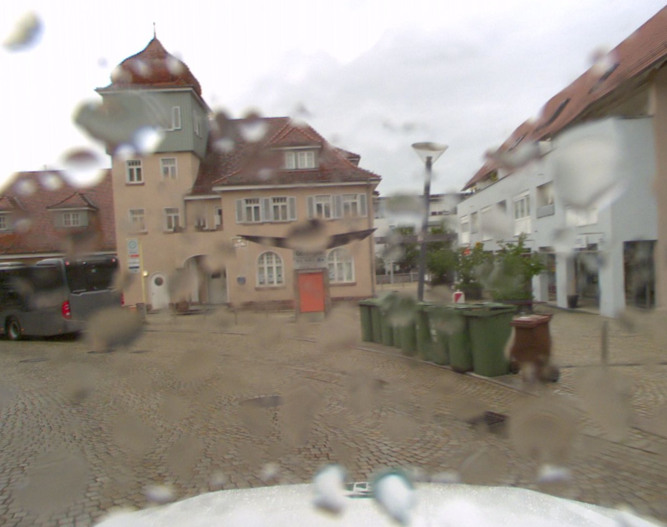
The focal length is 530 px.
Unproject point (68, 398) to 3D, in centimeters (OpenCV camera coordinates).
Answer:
(-418, 212, 853)

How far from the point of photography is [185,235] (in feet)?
99.4

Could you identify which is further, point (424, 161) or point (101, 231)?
point (101, 231)

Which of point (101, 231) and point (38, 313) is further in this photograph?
point (101, 231)

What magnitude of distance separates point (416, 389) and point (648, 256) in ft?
56.3

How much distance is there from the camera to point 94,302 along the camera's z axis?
65.4 feet

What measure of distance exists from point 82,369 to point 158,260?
21.8 meters

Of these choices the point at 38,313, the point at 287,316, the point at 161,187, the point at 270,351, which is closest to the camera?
the point at 270,351

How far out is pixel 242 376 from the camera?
10.4m

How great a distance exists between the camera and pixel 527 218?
29.6 metres

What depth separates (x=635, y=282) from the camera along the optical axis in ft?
71.1

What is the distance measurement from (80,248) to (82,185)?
21.9 feet

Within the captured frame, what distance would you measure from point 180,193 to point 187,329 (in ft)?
49.9

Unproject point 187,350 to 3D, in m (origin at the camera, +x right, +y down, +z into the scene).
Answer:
(-4.13, 2.44, 15.14)

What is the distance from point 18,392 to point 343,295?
2190cm

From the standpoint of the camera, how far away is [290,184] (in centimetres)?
2989

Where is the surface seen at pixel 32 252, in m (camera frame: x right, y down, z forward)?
(-18.72, -0.62, 34.05)

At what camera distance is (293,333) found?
54.7 ft

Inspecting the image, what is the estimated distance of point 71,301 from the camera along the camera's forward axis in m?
19.2

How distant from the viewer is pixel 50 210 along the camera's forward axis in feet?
117

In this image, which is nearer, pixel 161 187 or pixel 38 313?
pixel 38 313

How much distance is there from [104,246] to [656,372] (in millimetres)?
32930

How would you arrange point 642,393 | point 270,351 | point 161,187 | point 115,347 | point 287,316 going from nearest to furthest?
point 642,393 < point 270,351 < point 115,347 < point 287,316 < point 161,187
